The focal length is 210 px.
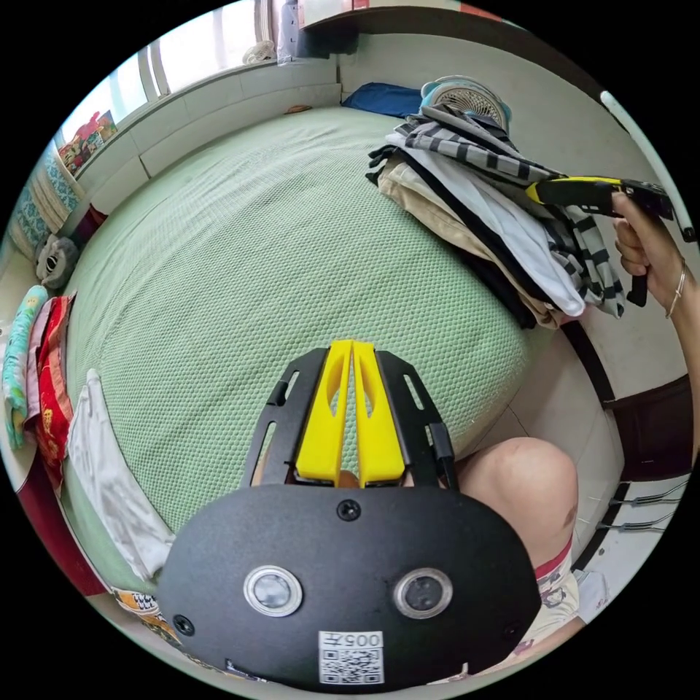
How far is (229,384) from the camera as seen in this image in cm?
22.2

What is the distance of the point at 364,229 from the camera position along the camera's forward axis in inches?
10.79

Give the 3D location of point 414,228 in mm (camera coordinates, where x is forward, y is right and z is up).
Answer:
(279, 99, 200)

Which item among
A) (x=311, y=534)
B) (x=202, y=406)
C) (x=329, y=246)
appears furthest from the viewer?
(x=329, y=246)

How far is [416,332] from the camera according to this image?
23.6 cm

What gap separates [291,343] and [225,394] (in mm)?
104

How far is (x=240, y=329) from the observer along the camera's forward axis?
0.793ft

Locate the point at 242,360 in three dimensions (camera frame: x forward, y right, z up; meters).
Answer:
(0.230, -0.133, -0.006)

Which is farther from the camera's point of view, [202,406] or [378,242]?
[378,242]

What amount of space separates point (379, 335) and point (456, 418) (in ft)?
0.44

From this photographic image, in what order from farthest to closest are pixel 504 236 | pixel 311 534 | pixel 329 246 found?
pixel 329 246, pixel 504 236, pixel 311 534

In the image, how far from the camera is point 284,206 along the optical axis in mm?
296

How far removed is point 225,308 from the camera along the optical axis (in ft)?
0.82

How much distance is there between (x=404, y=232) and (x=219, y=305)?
11.54 inches

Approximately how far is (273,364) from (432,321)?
7.79 inches

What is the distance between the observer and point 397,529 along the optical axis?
4.2cm

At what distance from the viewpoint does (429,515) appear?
0.144 feet

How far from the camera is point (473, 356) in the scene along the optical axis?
230mm

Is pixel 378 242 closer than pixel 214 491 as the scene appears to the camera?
No

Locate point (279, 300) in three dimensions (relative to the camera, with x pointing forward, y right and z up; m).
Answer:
(0.247, -0.091, 0.070)

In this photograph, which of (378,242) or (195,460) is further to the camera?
(378,242)

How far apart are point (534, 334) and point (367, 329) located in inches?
10.78

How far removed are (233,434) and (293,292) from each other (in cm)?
19.0
